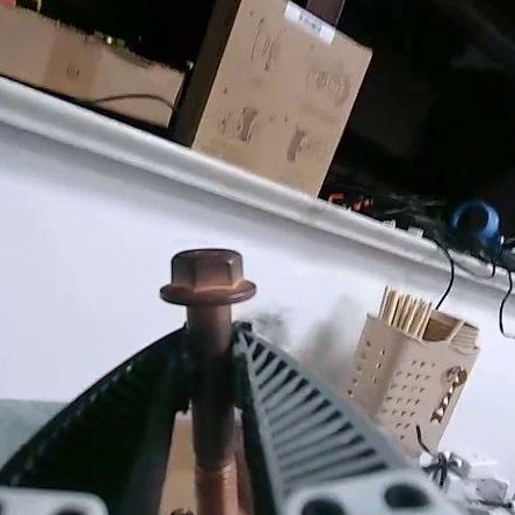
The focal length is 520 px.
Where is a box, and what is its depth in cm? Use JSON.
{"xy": [269, 96], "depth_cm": 70.5}
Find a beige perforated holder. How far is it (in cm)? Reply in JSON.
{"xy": [406, 381], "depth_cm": 72.8}
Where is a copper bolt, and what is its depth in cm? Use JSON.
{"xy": [208, 282], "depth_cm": 12.3}
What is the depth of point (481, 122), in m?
1.248
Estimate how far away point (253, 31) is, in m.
0.674
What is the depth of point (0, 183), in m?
0.542
